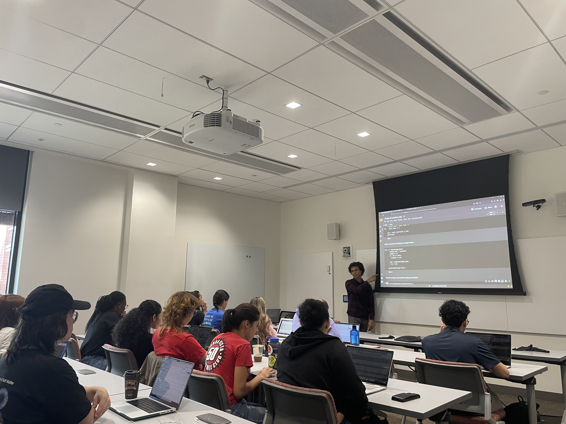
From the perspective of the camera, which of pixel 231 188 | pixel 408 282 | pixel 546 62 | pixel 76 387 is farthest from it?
pixel 231 188

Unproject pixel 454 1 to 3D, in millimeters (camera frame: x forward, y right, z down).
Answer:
(2566, 1095, -1346)

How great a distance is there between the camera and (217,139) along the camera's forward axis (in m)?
3.55

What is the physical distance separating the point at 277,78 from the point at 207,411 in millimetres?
2648

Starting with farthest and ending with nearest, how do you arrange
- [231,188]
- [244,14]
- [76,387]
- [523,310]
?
[231,188], [523,310], [244,14], [76,387]

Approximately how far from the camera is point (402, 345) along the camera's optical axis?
459 cm

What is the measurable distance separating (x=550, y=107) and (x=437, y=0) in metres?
2.24

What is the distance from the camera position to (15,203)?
5.29 metres

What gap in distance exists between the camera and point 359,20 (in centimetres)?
275

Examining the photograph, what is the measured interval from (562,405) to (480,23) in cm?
433

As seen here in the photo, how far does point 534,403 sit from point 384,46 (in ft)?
9.76

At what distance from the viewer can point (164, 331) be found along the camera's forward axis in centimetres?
298

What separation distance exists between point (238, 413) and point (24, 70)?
3.26m

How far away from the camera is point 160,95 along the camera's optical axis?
382 cm

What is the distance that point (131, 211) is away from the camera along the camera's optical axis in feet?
19.9

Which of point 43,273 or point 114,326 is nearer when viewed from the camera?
point 114,326

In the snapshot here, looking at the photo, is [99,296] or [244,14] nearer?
[244,14]

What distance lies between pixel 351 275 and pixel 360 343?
7.65 feet

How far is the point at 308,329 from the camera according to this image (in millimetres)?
2375

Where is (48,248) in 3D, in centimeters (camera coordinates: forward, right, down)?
(545, -318, 50)

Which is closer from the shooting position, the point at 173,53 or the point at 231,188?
the point at 173,53

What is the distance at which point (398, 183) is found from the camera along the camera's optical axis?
656 cm

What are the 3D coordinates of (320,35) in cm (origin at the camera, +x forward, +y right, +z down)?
(293, 28, -128)
